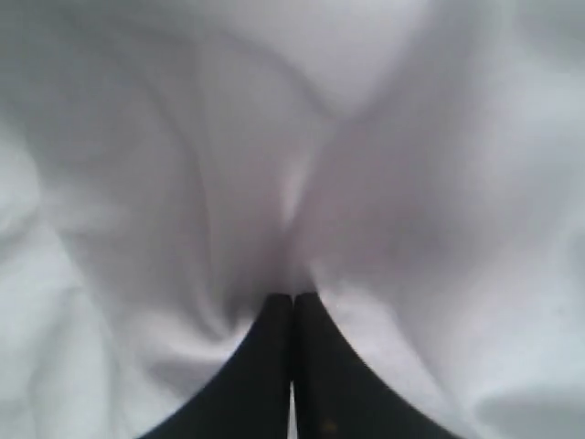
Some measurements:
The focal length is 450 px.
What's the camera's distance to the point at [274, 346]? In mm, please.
It's roughly 89 millimeters from the lens.
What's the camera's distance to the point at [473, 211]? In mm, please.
It's roughly 108 millimeters from the lens.
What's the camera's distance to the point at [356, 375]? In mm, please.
It's roughly 79 millimeters from the lens.
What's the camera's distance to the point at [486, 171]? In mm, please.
It's roughly 106 millimeters from the lens.
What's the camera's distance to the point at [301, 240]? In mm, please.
It's roughly 116 millimeters from the lens.
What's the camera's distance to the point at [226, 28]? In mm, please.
It's roughly 105 millimeters from the lens.
